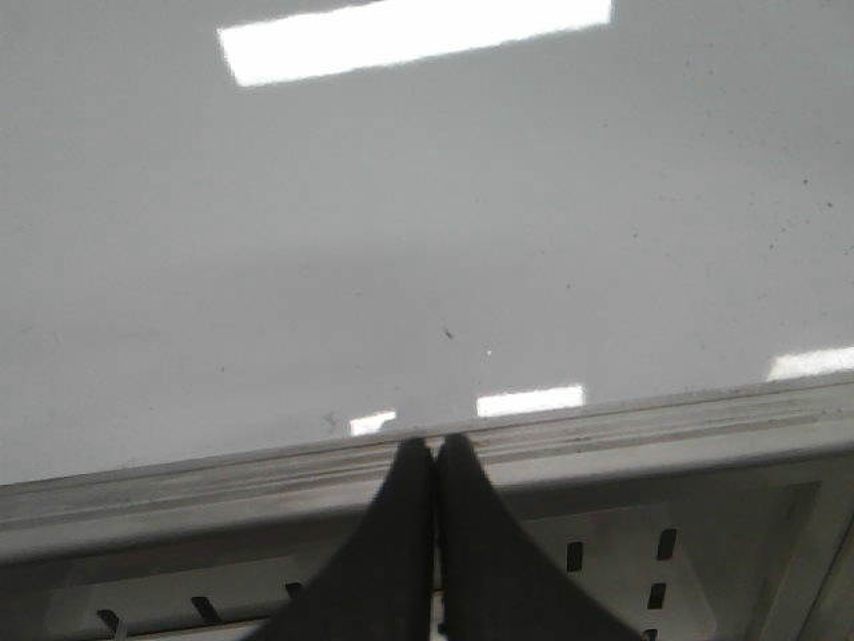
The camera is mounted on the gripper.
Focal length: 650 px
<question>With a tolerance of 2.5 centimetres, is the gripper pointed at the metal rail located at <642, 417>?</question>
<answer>No.</answer>
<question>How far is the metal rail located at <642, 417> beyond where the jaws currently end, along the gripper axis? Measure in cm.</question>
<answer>5.6 centimetres.</answer>
